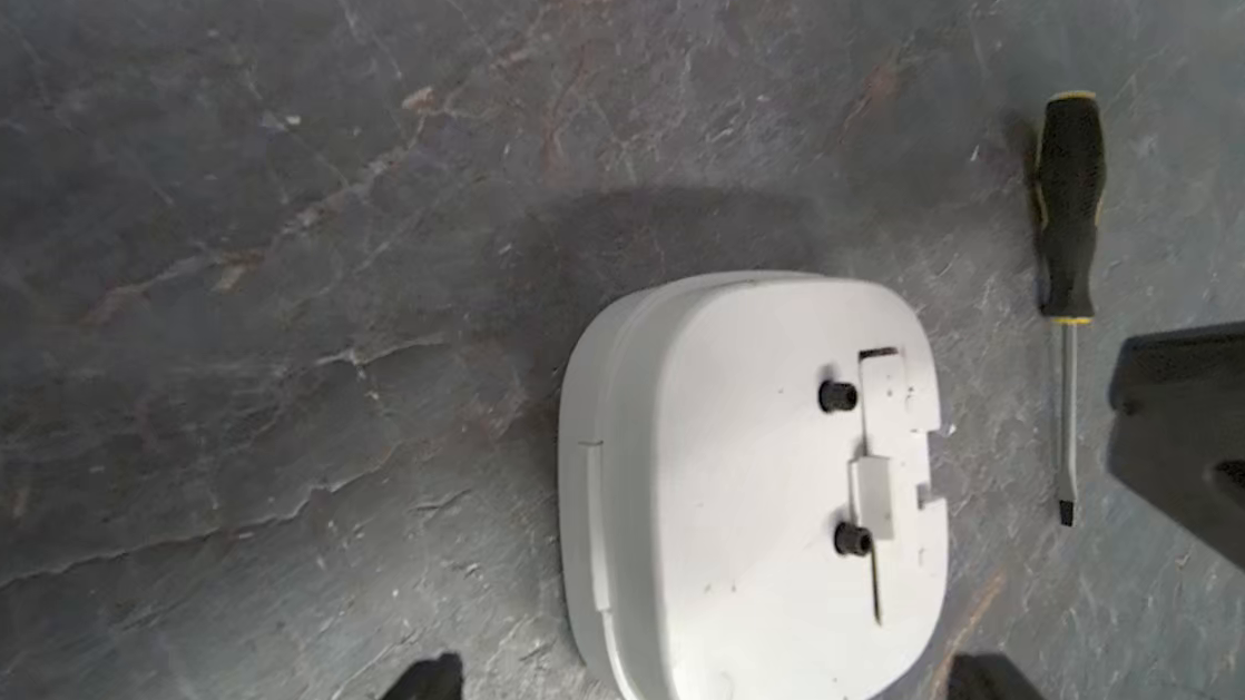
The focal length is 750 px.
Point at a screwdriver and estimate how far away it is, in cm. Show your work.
Location: (1067, 153)
Edges: (1068, 91), (1068, 525)
Span in the image = 525 − 91 = 434 px
Actual span ≈ 15.6 cm
Depth = focal length × actual span / span in the image = 750 × 15.6 / 434 = 27.0 cm
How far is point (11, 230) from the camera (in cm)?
11.4
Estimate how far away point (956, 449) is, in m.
0.26
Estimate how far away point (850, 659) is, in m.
0.16
